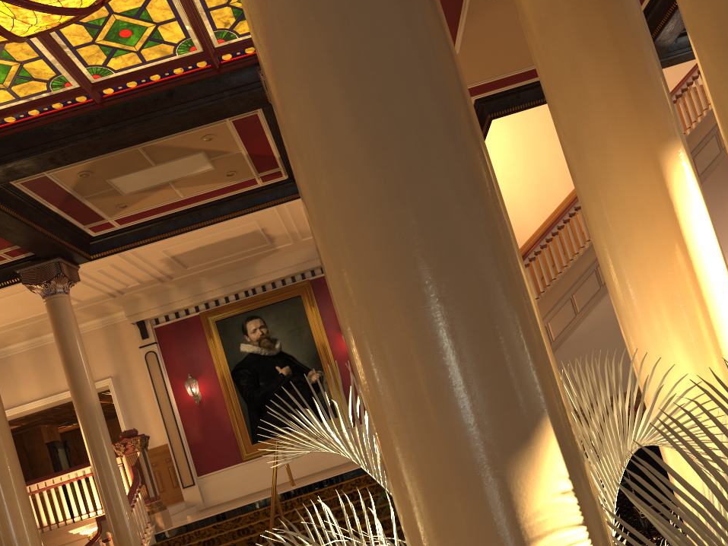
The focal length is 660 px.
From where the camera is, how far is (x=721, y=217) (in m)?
15.4

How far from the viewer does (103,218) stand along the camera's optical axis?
1020 cm

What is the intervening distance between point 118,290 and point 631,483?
1376cm

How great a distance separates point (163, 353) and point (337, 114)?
14.6 metres

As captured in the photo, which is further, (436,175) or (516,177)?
(516,177)

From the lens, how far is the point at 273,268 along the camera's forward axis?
1485 cm

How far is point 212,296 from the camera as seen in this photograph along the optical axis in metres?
14.8

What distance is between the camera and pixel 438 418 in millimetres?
1018

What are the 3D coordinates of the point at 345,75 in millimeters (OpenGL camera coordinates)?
(-31, 312, -1142)

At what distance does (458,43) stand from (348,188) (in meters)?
7.88

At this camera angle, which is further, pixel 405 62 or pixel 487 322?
pixel 405 62

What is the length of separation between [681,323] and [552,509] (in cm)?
111

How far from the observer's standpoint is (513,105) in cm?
1021

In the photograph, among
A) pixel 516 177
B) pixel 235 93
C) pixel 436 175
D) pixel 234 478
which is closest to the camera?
pixel 436 175

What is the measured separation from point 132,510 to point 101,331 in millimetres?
6206

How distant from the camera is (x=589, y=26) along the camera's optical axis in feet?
6.78

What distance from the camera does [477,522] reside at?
38.4 inches

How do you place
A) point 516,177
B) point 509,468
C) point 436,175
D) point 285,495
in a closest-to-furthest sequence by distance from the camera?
point 509,468 → point 436,175 → point 285,495 → point 516,177

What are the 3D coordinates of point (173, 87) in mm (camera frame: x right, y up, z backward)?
(-1999, 1899, -7527)

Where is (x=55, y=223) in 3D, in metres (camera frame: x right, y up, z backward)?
(-4.24, 0.64, -9.71)

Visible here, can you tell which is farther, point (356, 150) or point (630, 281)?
point (630, 281)

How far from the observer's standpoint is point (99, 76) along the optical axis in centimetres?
709

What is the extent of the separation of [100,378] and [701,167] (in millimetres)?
12956
